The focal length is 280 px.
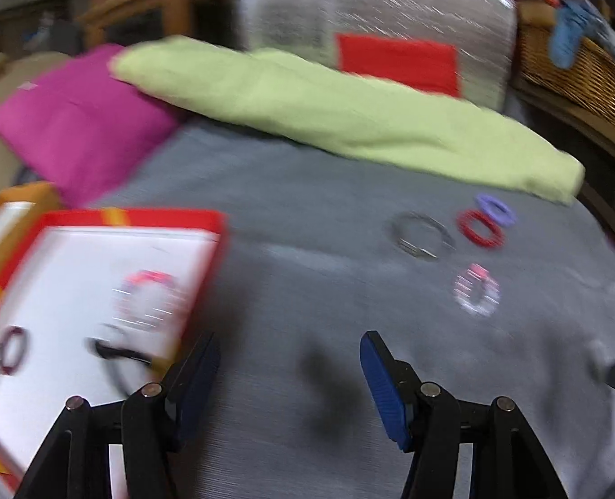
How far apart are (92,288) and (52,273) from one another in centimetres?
7.8

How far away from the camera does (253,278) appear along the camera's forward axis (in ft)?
0.674

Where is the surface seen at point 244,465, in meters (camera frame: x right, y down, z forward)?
(-0.031, 0.113, 0.109)

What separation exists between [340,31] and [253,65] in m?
0.619

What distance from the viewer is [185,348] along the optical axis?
0.153 meters

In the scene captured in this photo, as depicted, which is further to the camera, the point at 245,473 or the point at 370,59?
the point at 370,59

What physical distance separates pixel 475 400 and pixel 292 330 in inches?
5.32

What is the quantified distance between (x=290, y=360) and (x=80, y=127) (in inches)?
16.45

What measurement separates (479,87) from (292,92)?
0.816 meters

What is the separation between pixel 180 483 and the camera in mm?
95

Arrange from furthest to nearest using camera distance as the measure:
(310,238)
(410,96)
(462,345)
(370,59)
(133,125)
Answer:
(370,59) → (410,96) → (133,125) → (310,238) → (462,345)

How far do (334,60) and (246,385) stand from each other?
0.961 meters

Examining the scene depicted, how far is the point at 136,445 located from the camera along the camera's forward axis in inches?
1.72

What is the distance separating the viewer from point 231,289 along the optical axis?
7.72 inches

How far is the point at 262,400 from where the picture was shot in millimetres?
138

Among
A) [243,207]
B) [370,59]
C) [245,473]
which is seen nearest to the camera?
[245,473]

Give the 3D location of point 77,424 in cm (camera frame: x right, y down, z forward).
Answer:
(-6.4, 4.9, 4.4)

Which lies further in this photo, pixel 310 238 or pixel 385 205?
pixel 385 205

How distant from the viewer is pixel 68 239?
0.740 feet

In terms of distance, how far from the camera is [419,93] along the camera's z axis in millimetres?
393

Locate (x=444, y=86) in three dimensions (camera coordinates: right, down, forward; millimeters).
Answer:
(436, -515, 678)

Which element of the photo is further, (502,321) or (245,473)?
(502,321)

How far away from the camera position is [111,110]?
0.302m
